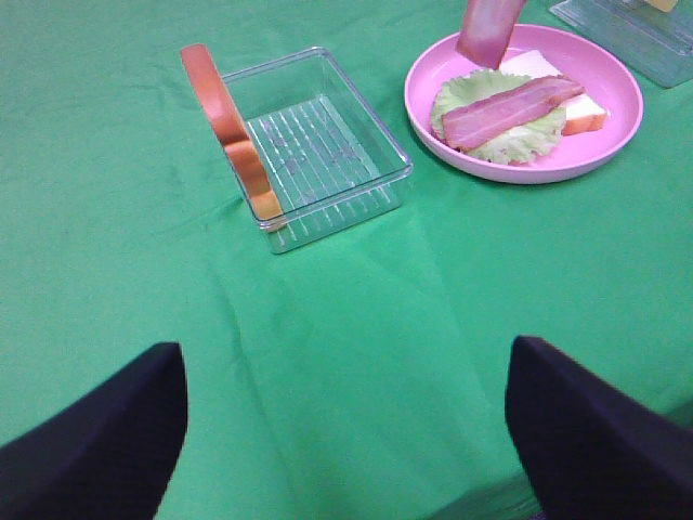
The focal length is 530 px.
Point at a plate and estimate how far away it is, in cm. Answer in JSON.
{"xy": [576, 56], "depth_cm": 54.0}
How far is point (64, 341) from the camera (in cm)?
40.3
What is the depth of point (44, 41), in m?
0.655
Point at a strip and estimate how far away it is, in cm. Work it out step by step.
Location: (474, 124)
Edges: (445, 136), (574, 81)
Size in the image = sqrt((574 - 445)^2 + (136 - 81)^2) = 140 px
True size: about 13.1 cm
Distance from the camera = focal length * true size / size in the image = 530 * 13.1 / 140 = 49.6 cm
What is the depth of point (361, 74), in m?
0.577
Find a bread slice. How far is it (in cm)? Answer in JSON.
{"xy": [586, 116], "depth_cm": 48.2}
